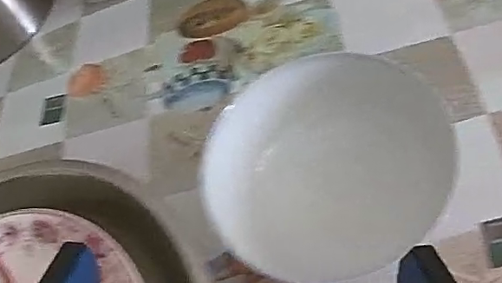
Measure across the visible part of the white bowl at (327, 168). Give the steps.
Actual size ≈ 11.5 cm
Edge pixels: (206, 209), (451, 126)
Apparent size = √((451 - 206)² + (209 - 126)²) = 259 px
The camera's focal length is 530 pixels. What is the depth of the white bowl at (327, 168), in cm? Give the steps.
Distance from the camera = focal length · actual size / apparent size = 530 · 11.5 / 259 = 23.5 cm
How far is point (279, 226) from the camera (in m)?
0.25
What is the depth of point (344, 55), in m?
0.26
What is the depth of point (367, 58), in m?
0.25
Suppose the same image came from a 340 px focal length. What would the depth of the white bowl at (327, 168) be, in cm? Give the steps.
Distance from the camera = focal length · actual size / apparent size = 340 · 11.5 / 259 = 15.1 cm
